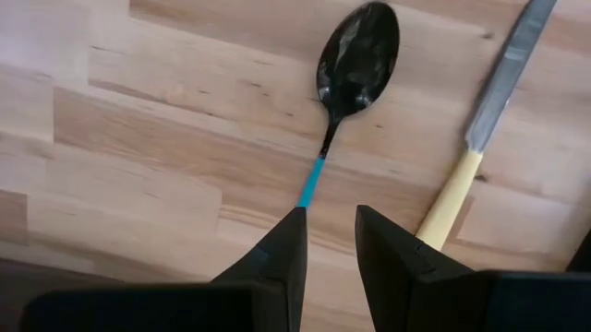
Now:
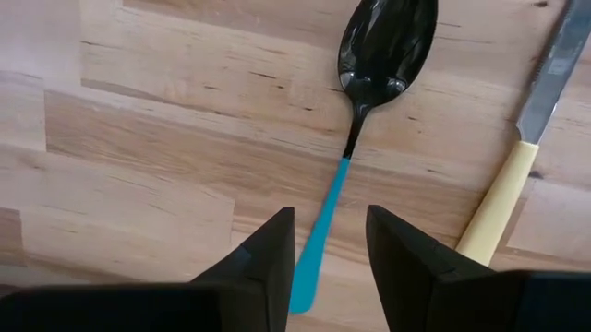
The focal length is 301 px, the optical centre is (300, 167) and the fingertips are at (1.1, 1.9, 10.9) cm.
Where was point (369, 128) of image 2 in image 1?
[341, 133]
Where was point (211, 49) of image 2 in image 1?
[205, 58]
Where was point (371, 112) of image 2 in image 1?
[344, 120]
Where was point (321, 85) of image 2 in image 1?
[301, 94]
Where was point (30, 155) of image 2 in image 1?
[38, 145]
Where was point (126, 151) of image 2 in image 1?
[126, 144]
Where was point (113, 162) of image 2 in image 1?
[113, 154]
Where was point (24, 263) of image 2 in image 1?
[27, 242]
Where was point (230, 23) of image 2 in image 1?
[223, 37]
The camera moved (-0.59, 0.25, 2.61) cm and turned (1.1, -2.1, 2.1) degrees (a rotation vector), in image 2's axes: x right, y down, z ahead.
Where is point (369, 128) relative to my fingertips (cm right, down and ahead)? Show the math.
In image 1: (341, 133)
Lens distortion: small
With the camera's turn undone = (341, 133) rotated by (-1.1, 2.1, -2.1) degrees = (351, 137)
Disparity in x = 351 - 369 = -18 px
Pixels from centre = 351 - 300 = 51 px
Depth = (focal length * move right - pixels from centre * move ahead) / disparity = (301 * (-0.59) - 51 * 2.61) / (-18) = (-177.59 - 133.11) / (-18) = -310.7 / (-18) = 17.3 cm
Right of the camera = (x - centre x) * depth / focal length = (369 - 300) * 17.3 / 301 = 4.0 cm
Down from the camera = (y - centre y) * depth / focal length = (128 - 167) * 17.3 / 301 = -2.2 cm
Offset = (right, down, depth) - fingertips = (4.0, -2.2, 17.3) - (1.1, 1.9, 10.9) = (2.9, -4.1, 6.4) cm
If I closed now, would that point be between the fingertips? no
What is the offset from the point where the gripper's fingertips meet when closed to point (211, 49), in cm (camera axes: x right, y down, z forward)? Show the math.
In image 1: (205, 58)
Lens distortion: small
With the camera's turn undone = (205, 58) rotated by (-1.1, 2.1, -2.1) degrees = (214, 69)
Disparity in y = 69 - 49 = 20 px
Pixels from centre = 69 - 167 = -98 px
Depth = (focal length * move down - pixels from centre * move ahead) / disparity = (301 * 0.25 - (-98) * 2.61) / 20 = (75.25 - (-255.78)) / 20 = 331.03 / 20 = 16.6 cm
Right of the camera = (x - centre x) * depth / focal length = (211 - 300) * 16.6 / 301 = -4.9 cm
Down from the camera = (y - centre y) * depth / focal length = (49 - 167) * 16.6 / 301 = -6.5 cm
Offset = (right, down, depth) - fingertips = (-4.9, -6.5, 16.6) - (1.1, 1.9, 10.9) = (-6.0, -8.4, 5.7) cm
If I closed now, would that point be between the fingertips? no
